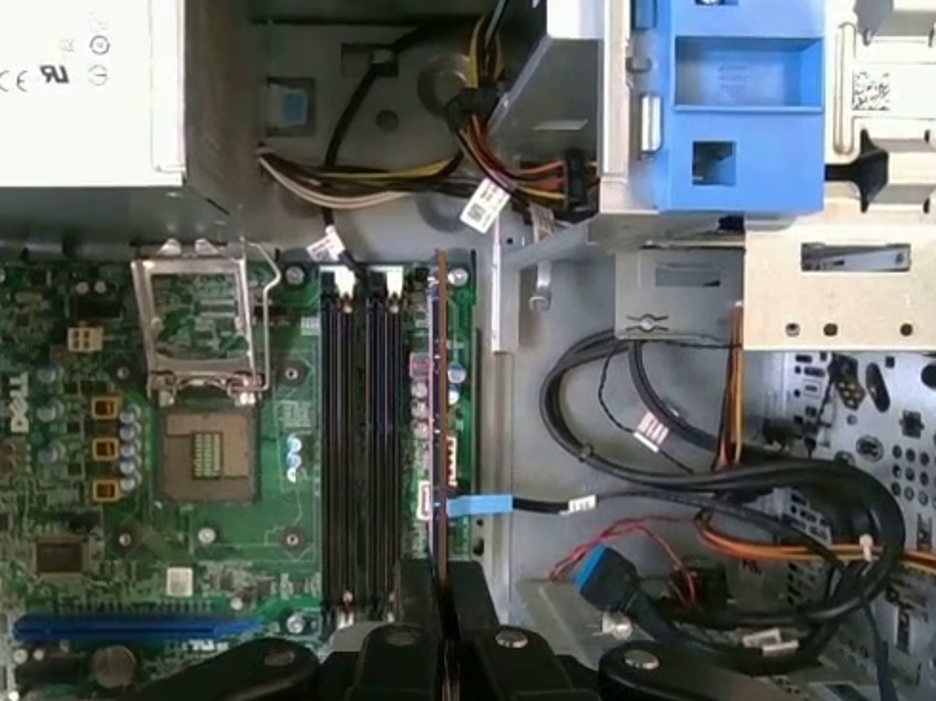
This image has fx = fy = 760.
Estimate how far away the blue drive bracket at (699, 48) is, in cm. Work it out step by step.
Physical span ~ 4.6 cm
Edges: (633, 48), (821, 49)
Span in pixels = sqrt((821 - 633)**2 + (49 - 48)**2) = 188 px
Distance = focal length * physical span / span in pixels = 760 * 4.6 / 188 = 18.6 cm
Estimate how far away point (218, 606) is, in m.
0.341
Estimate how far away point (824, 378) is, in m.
0.328
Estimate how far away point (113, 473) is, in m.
0.336
